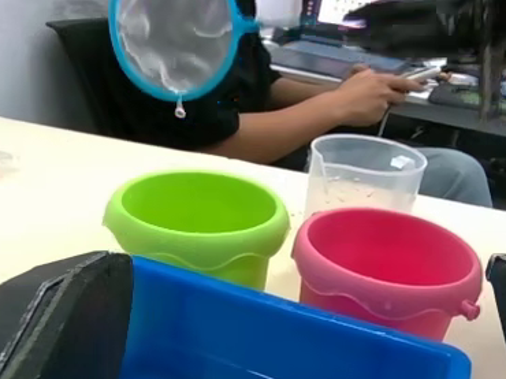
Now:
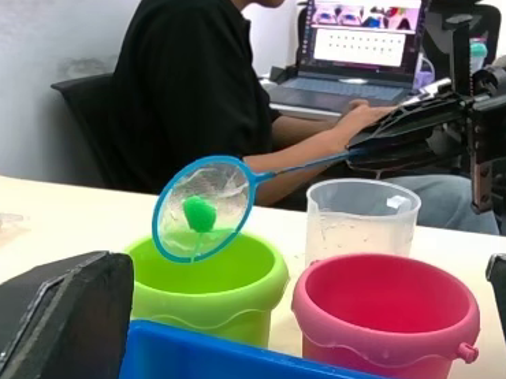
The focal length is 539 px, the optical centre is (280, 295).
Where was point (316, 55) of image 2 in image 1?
[321, 18]
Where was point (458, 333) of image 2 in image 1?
[461, 290]
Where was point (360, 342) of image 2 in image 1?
[362, 291]
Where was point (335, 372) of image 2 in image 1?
[336, 319]
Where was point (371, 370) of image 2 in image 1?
[371, 320]
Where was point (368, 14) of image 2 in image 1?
out of view
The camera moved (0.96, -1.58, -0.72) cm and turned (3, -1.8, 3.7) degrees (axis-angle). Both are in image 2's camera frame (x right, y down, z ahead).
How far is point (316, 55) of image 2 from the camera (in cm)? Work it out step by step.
Match in image 1: (321, 18)
Lens distortion: small
Without the rotation = (321, 18) rotated by (-3, 1.8, -3.7) degrees = (320, 50)
Disparity in y = 50 - 55 = -5 px, too small to triangulate
Depth by eye ≈ 159.3 cm
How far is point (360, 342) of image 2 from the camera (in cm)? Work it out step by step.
Match in image 1: (362, 291)
Lens distortion: small
Without the rotation = (362, 291) rotated by (-3, 1.8, -3.7) degrees = (380, 313)
Disparity in y = 313 - 342 = -29 px
Pixels from centre = 313 - 295 = 18 px
Depth = (focal length · move down - pixels from centre · move ahead) / disparity = (539 · (-1.58) - 18 · (-0.72)) / (-29) = (-851.62 - (-12.96)) / (-29) = -838.66 / (-29) = 28.9 cm
